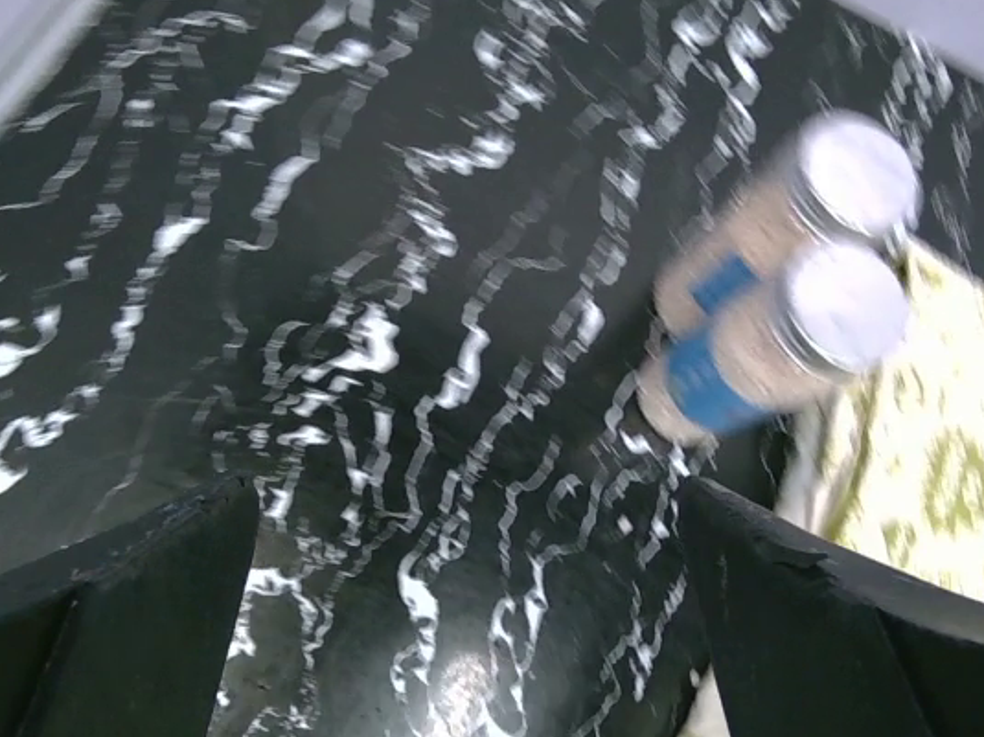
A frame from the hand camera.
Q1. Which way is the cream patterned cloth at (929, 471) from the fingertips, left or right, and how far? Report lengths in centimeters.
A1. Right 26.4 centimeters

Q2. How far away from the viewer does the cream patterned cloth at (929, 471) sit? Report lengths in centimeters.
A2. 41.6 centimeters

